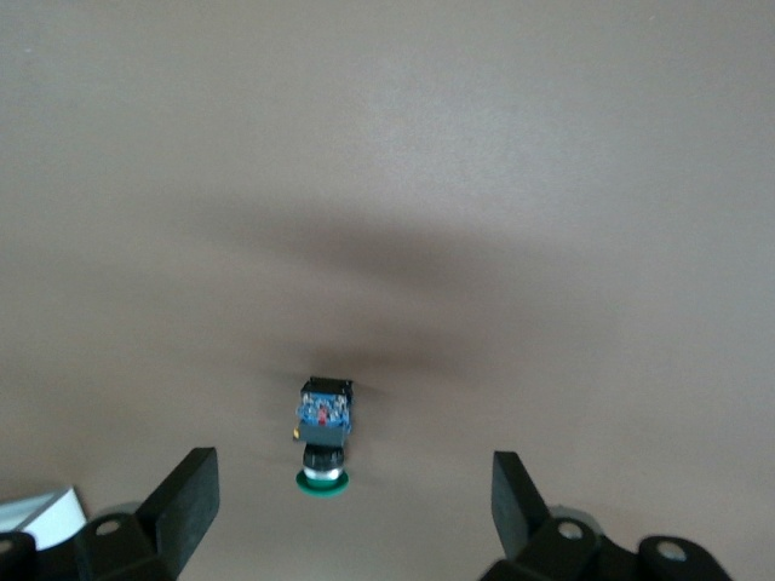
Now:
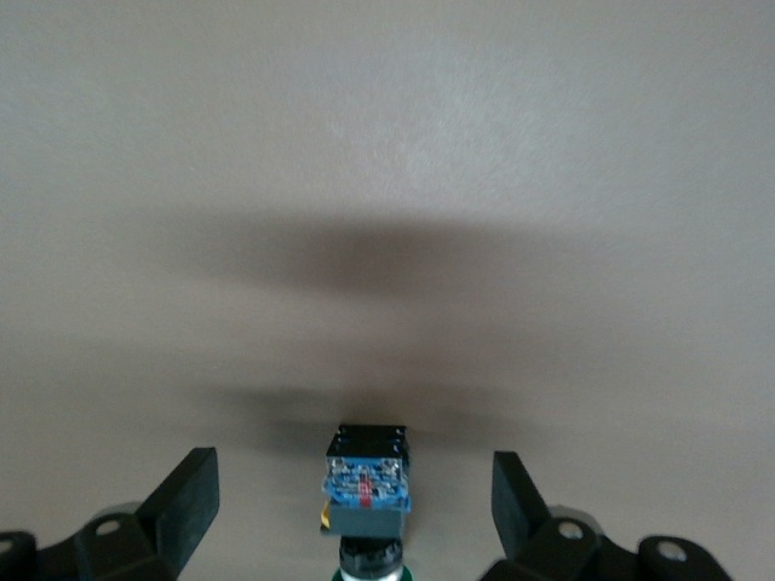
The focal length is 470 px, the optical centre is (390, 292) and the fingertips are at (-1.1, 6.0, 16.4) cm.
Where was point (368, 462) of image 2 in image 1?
[326, 397]
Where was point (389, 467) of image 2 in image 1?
[338, 402]
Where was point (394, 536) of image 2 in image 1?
[338, 446]
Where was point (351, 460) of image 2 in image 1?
[315, 395]
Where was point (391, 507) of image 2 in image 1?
[337, 427]
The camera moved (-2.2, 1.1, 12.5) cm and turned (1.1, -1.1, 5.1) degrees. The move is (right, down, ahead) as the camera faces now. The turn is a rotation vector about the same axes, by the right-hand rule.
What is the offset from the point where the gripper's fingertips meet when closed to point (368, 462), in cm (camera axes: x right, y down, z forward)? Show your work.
Same point in image 1: (326, 397)
Lens distortion: small
With the camera's turn undone = (326, 397) rotated by (-1.1, 1.1, -5.1) degrees = (345, 411)
Disparity in y = 411 - 462 = -51 px
Pixels from centre = 411 - 292 = 119 px
Depth = (focal length · move down - pixels from centre · move ahead) / disparity = (470 · 1.1 - 119 · 12.5) / (-51) = (517 - 1487.5) / (-51) = -970.5 / (-51) = 19.0 cm
Right of the camera = (x - centre x) · depth / focal length = (368 - 390) · 19.0 / 470 = -0.9 cm
Down from the camera = (y - centre y) · depth / focal length = (462 - 292) · 19.0 / 470 = 6.9 cm
Offset = (right, down, depth) - fingertips = (-0.9, 6.9, 19.0) - (-1.1, 6.0, 16.4) = (0.2, 0.9, 2.6) cm
Would the fingertips close on that exact spot? no
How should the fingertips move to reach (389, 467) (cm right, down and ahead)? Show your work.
Same point in image 1: (338, 402)
Lens distortion: small
With the camera's turn undone = (338, 402) rotated by (-1.1, 1.1, -5.1) degrees = (357, 415)
Disparity in y = 415 - 467 = -52 px
Pixels from centre = 415 - 292 = 123 px
Depth = (focal length · move down - pixels from centre · move ahead) / disparity = (470 · 1.1 - 123 · 12.5) / (-52) = (517 - 1537.5) / (-52) = -1020.5 / (-52) = 19.6 cm
Right of the camera = (x - centre x) · depth / focal length = (389 - 390) · 19.6 / 470 = 0.0 cm
Down from the camera = (y - centre y) · depth / focal length = (467 - 292) · 19.6 / 470 = 7.3 cm
Offset = (right, down, depth) - fingertips = (0.0, 7.3, 19.6) - (-1.1, 6.0, 16.4) = (1.1, 1.3, 3.2) cm
Would the fingertips close on that exact spot? no
